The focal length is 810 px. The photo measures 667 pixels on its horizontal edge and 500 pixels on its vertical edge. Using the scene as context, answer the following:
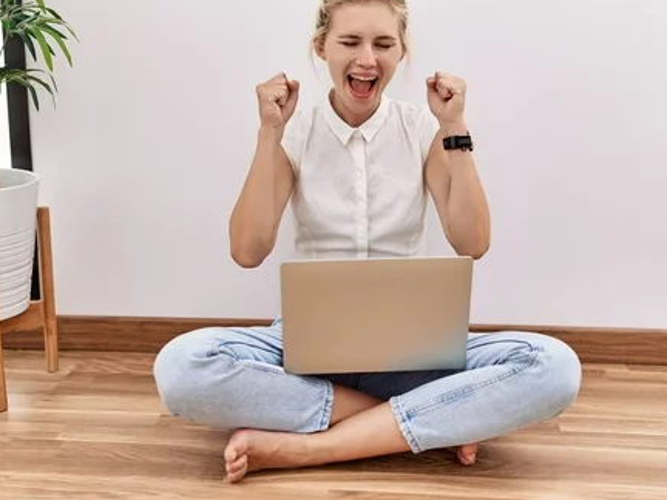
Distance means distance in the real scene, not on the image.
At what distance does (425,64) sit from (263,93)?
58 cm

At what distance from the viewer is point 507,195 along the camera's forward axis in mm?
2062

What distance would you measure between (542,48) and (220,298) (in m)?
1.05

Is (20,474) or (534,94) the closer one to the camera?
(20,474)

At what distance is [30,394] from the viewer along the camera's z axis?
6.32 ft

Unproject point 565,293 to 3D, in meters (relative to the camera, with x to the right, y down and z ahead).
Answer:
(0.61, 0.11, 2.12)

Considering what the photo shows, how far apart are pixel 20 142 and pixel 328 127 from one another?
891 mm

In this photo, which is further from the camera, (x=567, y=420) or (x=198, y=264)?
(x=198, y=264)

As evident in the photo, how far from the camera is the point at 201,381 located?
1500 mm

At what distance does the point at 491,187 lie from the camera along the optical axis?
2059 millimetres

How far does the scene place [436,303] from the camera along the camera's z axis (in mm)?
1435

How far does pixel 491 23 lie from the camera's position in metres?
1.96

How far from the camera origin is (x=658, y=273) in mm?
2095

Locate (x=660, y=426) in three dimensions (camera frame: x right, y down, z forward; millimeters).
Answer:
(709, 384, 1772)

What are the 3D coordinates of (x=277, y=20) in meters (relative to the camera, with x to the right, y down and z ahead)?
(-0.14, -0.57, 2.00)

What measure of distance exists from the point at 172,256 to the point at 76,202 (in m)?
0.29

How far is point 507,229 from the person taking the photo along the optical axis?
2.08 m

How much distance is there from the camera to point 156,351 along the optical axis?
221 cm

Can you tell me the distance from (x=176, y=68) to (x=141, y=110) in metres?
0.14

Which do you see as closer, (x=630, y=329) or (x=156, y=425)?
(x=156, y=425)

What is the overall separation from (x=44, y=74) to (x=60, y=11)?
0.16 meters
